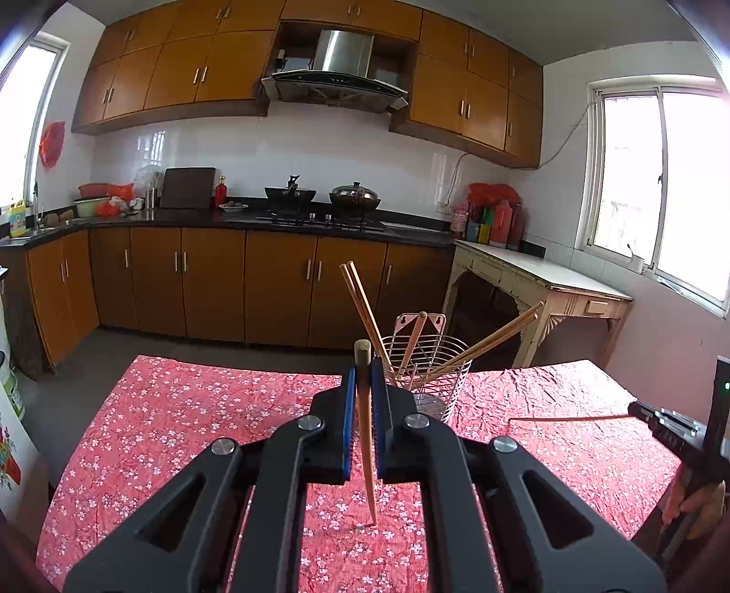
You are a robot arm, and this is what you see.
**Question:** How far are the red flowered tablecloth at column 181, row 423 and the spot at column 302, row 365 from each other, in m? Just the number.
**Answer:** 1.25

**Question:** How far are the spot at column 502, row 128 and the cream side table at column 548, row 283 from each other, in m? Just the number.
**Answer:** 1.37

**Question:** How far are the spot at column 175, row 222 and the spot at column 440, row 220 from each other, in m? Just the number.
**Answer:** 1.83

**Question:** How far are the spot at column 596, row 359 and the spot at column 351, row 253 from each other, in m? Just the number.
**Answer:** 1.56

